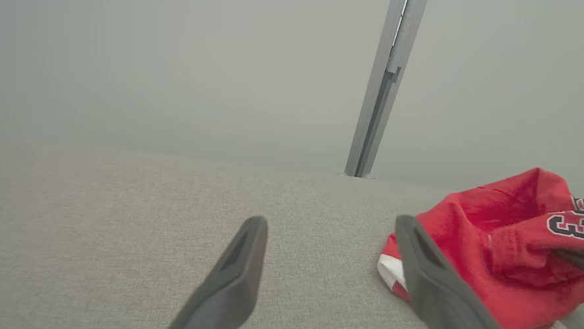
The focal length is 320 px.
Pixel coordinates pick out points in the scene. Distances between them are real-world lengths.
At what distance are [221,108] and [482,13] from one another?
0.587 meters

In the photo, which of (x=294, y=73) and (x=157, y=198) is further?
(x=294, y=73)

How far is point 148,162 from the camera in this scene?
413 mm

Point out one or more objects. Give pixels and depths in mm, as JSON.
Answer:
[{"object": "wall", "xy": [113, 50], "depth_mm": 651}, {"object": "post", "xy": [387, 63], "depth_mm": 698}]

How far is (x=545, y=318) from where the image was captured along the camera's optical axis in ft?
0.715

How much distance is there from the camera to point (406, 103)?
743 mm

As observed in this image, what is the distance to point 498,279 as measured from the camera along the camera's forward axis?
0.765 ft

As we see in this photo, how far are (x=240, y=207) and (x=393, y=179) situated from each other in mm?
584

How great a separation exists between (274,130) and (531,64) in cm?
61.3

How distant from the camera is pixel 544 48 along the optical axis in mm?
678

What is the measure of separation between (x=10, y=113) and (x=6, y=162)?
409 millimetres

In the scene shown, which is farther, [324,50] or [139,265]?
[324,50]

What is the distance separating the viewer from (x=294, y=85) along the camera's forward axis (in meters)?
0.703

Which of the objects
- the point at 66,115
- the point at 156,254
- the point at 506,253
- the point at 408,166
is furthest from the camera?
the point at 408,166

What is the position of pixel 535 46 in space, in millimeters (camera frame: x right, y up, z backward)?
(548, 270, -677)

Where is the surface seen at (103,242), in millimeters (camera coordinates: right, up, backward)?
(-145, -61, -268)

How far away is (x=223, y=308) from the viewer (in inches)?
2.84

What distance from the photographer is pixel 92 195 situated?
325 mm
